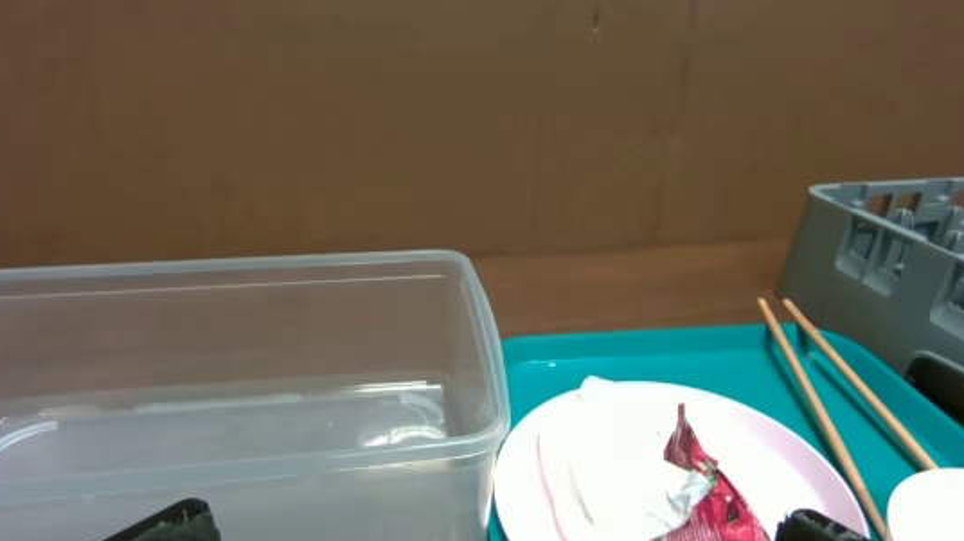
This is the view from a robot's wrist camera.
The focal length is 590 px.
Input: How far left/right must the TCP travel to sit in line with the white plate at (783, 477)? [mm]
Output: 161 millimetres to the right, roughly.
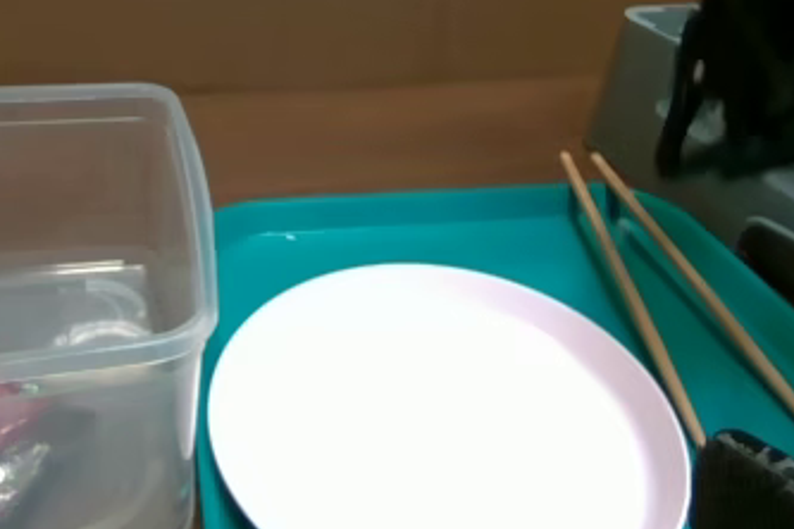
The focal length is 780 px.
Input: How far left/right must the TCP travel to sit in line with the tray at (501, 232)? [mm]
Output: 104 millimetres to the right, roughly.
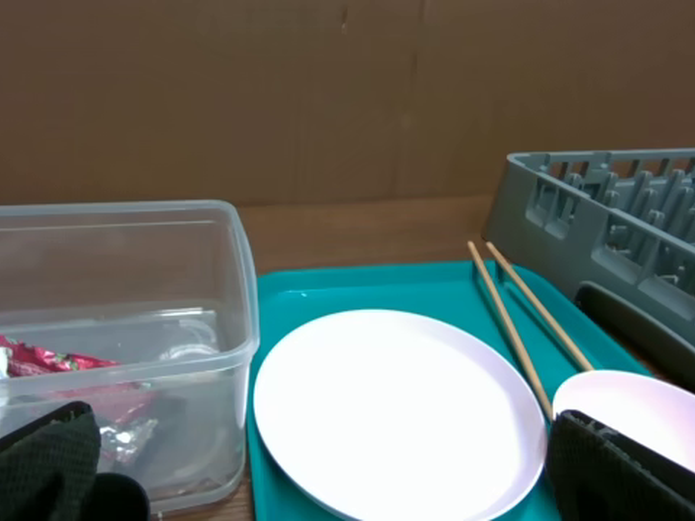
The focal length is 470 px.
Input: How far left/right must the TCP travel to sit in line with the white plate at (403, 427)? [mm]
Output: 51 millimetres to the right, roughly.
